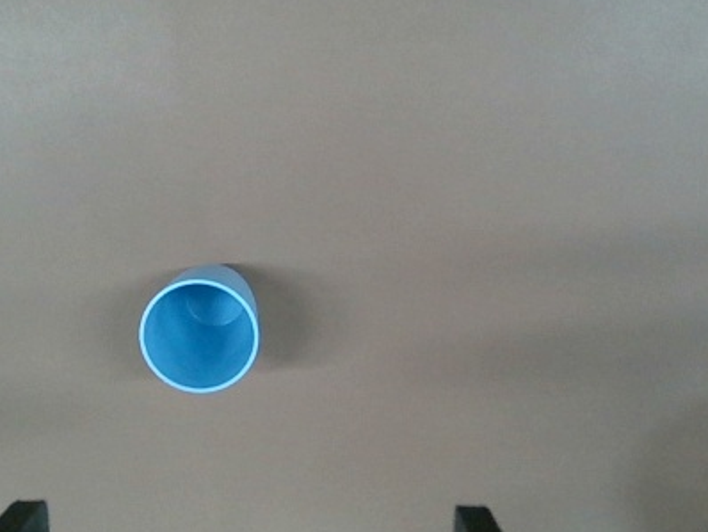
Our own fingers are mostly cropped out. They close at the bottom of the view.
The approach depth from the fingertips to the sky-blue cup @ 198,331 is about 38 cm.
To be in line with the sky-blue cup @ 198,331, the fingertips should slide 7 cm to the left.
